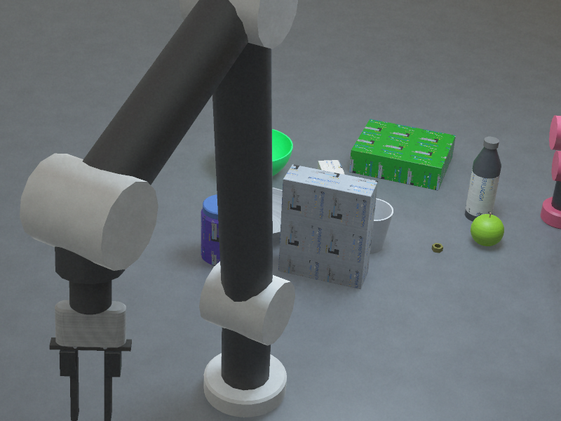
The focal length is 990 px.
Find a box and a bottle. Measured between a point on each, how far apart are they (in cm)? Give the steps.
Box: at (327, 225), depth ≈ 180.6 cm
Bottle: at (484, 180), depth ≈ 201.4 cm
Gap across the image ≈ 33.9 cm
Depth gap = 201.4 − 180.6 = 20.8 cm
Distance = √(gap across the image² + depth gap²) = √(33.9² + 20.8²) = 39.8 cm
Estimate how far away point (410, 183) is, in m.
2.184
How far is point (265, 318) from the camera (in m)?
1.455
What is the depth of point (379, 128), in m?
2.284
